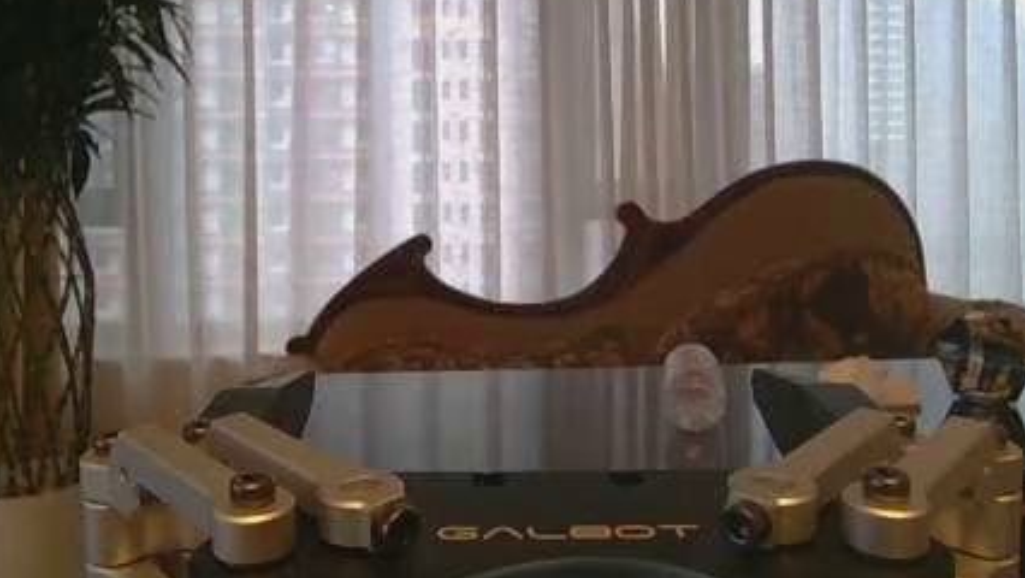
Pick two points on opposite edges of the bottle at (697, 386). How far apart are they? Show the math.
Real size ≈ 6.3 cm
Edges: (662, 386), (725, 386)
Size in the image = 725 - 662 = 63 px
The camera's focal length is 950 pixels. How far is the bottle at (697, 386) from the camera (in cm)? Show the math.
Distance from the camera = focal length × real size / size in the image = 950 × 6.3 / 63 = 95.0 cm
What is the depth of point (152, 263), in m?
3.003
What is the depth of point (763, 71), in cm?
316.8
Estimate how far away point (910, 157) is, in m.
3.199
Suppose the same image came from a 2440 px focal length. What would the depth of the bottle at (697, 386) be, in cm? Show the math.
Distance from the camera = focal length × real size / size in the image = 2440 × 6.3 / 63 = 244.0 cm
